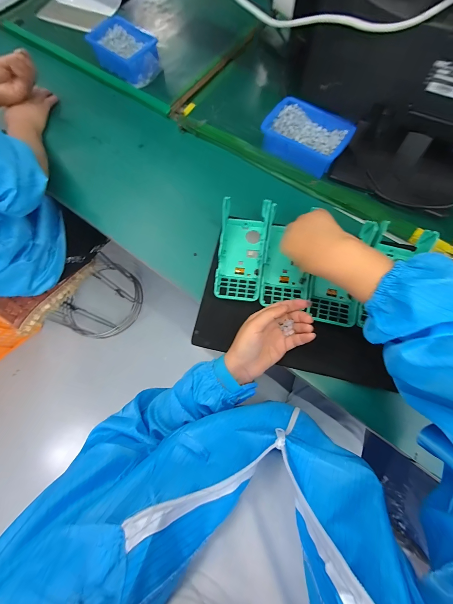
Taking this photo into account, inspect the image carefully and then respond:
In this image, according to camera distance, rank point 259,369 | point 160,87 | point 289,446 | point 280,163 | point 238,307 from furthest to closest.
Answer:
point 160,87, point 280,163, point 238,307, point 259,369, point 289,446

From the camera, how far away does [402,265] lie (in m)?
0.261

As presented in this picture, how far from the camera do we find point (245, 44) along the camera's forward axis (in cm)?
59.5

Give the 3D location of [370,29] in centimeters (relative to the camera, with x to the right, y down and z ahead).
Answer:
(19.8, -37.5, 34.8)

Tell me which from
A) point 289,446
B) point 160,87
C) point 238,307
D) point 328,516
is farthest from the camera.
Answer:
point 160,87

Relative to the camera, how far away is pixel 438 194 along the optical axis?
44.8 centimetres

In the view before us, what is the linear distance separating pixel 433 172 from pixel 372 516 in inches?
20.15

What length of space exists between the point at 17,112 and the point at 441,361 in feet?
2.734

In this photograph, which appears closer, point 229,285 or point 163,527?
point 163,527

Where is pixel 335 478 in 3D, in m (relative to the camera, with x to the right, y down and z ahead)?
(0.113, 0.182, 0.262)

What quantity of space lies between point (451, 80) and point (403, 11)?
10.8 cm

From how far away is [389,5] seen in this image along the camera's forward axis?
1.069 feet

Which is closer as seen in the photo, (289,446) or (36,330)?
(289,446)

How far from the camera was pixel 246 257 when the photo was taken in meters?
0.447

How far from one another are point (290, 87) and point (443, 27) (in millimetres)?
248

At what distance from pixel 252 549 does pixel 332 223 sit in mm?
339

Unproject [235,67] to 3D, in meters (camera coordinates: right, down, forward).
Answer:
(0.022, -0.545, 0.589)

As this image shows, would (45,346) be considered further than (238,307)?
Yes

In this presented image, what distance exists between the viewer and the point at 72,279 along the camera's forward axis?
2.424 ft

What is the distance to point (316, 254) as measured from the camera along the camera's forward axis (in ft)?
1.017

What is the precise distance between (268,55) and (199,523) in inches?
34.22

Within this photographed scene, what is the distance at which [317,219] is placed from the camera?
32.3cm

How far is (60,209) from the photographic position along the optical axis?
1.990ft
